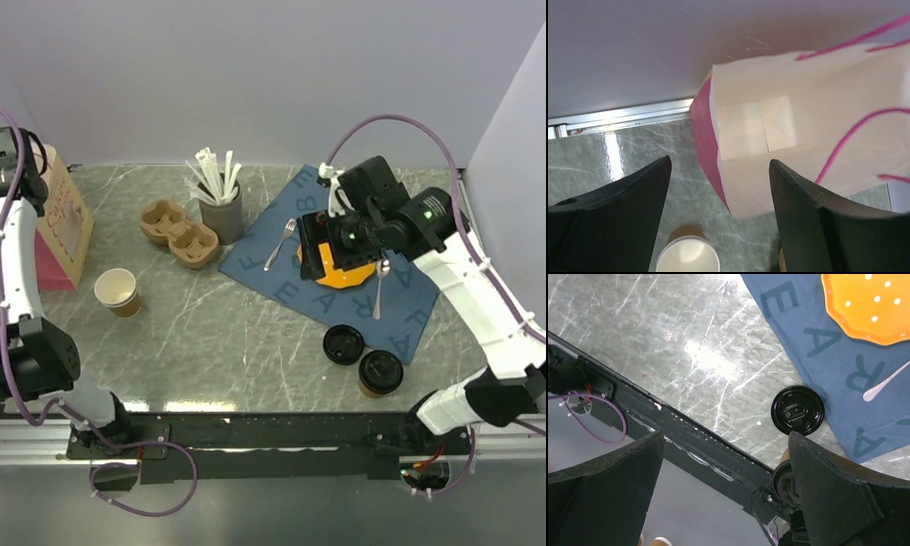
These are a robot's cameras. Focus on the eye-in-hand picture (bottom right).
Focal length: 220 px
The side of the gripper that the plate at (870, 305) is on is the right.
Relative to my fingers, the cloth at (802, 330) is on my right.
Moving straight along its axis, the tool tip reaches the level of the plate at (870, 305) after 0.25 m.
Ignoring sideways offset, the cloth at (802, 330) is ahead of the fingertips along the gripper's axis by 0.26 m.
